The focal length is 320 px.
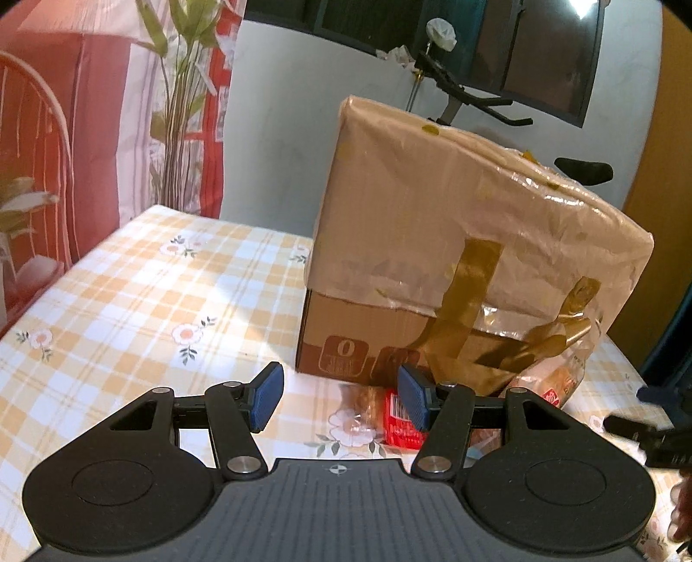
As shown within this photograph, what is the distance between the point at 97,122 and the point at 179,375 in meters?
0.381

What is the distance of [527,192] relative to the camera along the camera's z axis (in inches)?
6.75

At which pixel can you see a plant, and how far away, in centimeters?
[182, 108], 51.4 centimeters

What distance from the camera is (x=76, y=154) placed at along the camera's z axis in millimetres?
300

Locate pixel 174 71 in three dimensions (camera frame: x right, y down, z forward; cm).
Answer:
(-30.2, -40.8, 43.4)

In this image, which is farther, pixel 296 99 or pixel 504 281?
pixel 296 99

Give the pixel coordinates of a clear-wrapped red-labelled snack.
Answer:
[389, 417]

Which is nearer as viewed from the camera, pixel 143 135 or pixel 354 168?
pixel 354 168

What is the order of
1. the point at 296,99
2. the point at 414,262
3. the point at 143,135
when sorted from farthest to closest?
the point at 296,99, the point at 143,135, the point at 414,262

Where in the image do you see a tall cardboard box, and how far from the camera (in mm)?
(454, 260), 207 mm

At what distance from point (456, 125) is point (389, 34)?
0.621m

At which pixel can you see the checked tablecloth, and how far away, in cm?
[152,294], 31.7 cm

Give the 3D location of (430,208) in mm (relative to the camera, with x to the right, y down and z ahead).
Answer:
(57, -52, 188)

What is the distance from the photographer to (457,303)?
223mm

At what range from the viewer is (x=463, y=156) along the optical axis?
0.548 ft

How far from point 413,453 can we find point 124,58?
608 mm

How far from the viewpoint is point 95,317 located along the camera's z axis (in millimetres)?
263

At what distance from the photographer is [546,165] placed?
1.128m

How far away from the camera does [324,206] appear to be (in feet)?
0.644

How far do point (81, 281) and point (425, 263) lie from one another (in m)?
0.378

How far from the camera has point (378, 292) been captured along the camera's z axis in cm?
22.5
